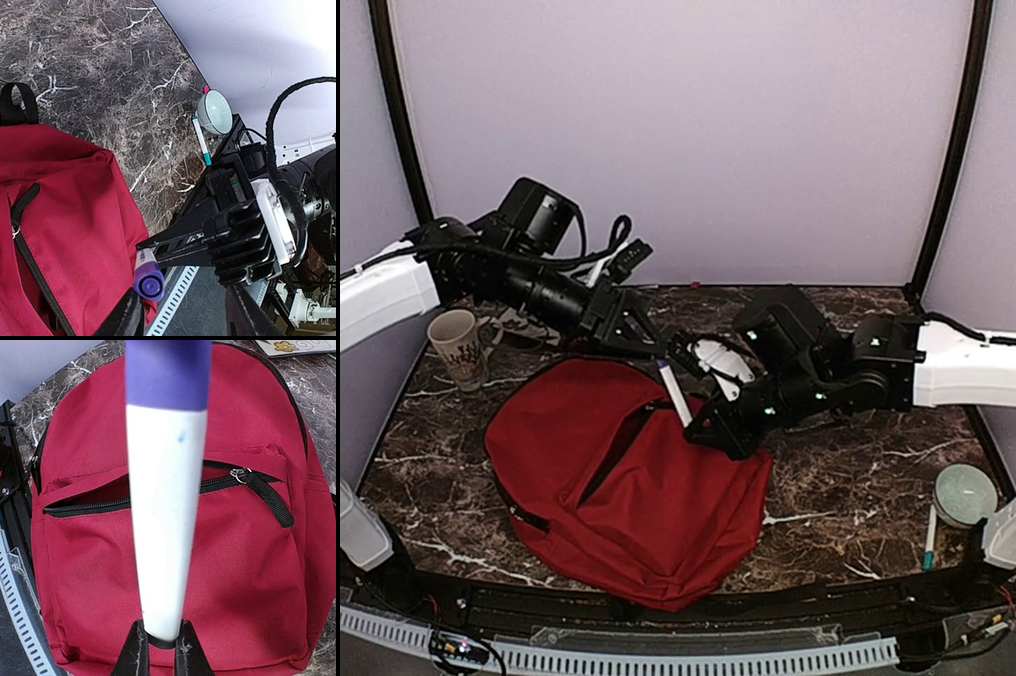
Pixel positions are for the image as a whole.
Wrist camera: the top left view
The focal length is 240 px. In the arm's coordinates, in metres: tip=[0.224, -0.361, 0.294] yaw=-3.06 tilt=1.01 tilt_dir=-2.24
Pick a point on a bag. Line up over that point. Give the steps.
Bag: pixel (45, 230)
Going straight down, the gripper lands at: (63, 257)
Offset right in the picture ≈ -0.017 m
Offset up in the picture ≈ 0.024 m
Picture right, in the arm's axes = (cos(yaw), sin(yaw)) = (cos(-3.06), sin(-3.06)) = (-0.997, -0.082)
Picture up, in the arm's axes = (-sin(yaw), cos(yaw)) = (0.082, -0.997)
Move = offset right · picture right + offset up · picture up = -0.017 · (-0.997, -0.082) + 0.024 · (0.082, -0.997) = (0.019, -0.023) m
New position = tip + move = (0.224, -0.361) + (0.019, -0.023) = (0.243, -0.384) m
Distance to move = √(0.019² + (-0.023)²) = 0.030 m
Lined up already (within 0.02 m)? 0.030 ≥ 0.02, so no
